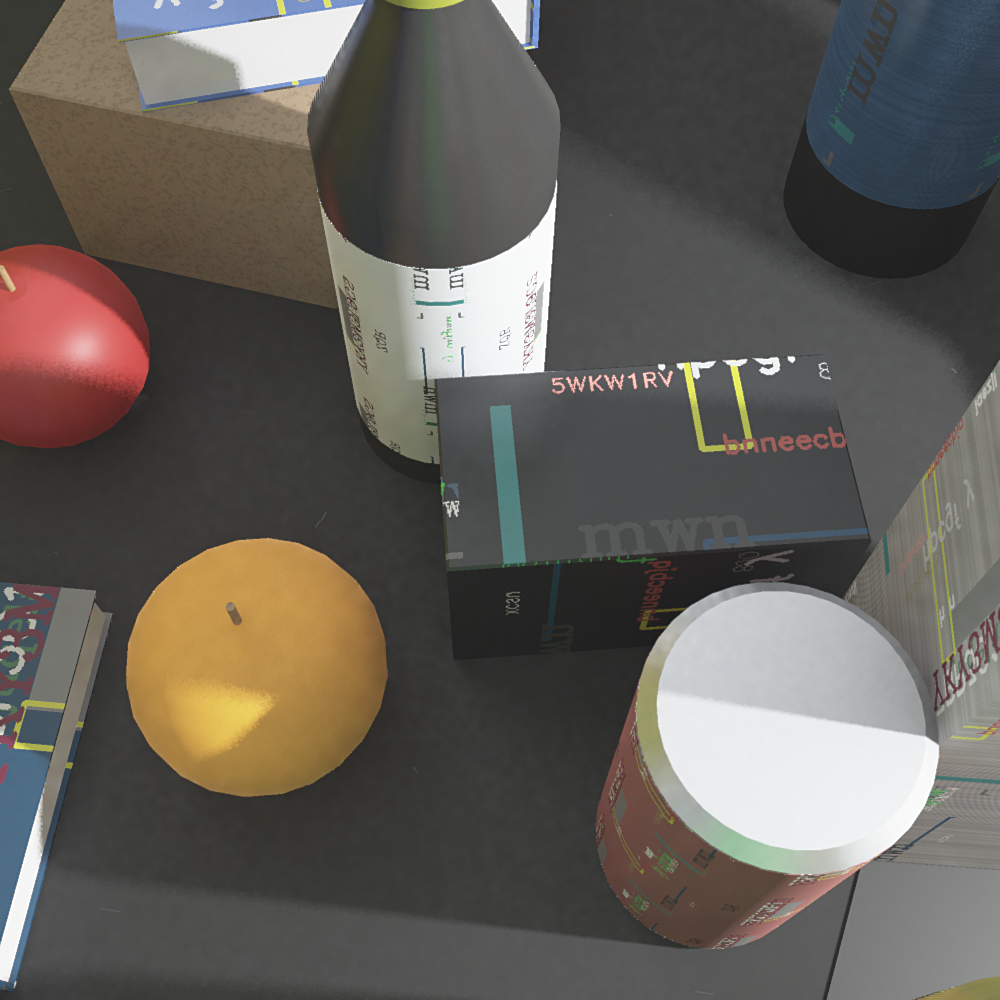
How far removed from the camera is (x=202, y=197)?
1.372 ft

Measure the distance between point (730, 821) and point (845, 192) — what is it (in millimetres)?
276

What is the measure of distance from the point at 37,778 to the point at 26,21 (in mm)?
355

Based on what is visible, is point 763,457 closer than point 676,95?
Yes

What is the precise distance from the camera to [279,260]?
0.439 meters

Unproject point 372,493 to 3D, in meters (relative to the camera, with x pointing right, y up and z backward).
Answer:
(-0.045, 0.002, -0.420)

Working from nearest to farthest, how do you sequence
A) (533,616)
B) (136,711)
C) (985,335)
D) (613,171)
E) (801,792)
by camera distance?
(801,792) < (136,711) < (533,616) < (985,335) < (613,171)

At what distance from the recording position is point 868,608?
0.319 metres

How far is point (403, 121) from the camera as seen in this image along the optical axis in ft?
0.936

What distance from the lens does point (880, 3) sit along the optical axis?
0.377 metres

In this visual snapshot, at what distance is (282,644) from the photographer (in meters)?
0.321

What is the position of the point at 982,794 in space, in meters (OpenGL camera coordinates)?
(0.118, -0.072, -0.289)

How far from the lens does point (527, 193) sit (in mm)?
306

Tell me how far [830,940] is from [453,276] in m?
0.222

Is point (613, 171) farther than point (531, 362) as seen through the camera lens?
Yes

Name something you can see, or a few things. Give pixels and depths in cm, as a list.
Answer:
- can (762, 763): 25.2 cm

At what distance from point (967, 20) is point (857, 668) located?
8.57 inches

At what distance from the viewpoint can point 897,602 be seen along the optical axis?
29.4 centimetres
